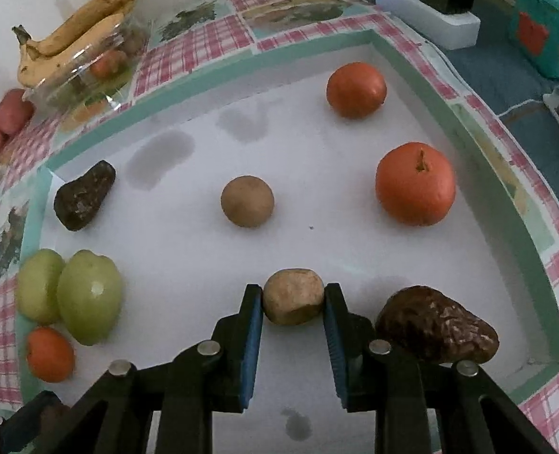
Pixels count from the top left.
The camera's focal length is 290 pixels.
The camera sees point (237, 152) at a depth of 7.0 inches.
The camera sees point (472, 303) at a depth of 4.5 inches.
The camera sees point (301, 363) at a depth of 4.8 inches.
The camera sees point (474, 222) at a depth of 5.0 inches.
The camera sees point (81, 71) at a depth of 10.1 inches.
The camera sees point (307, 170) at a depth of 6.4 inches.
The distance of point (81, 71) from point (301, 363) is about 14.9 inches.
The real-world distance between point (307, 170) and point (474, 222) is approximately 3.8 inches.
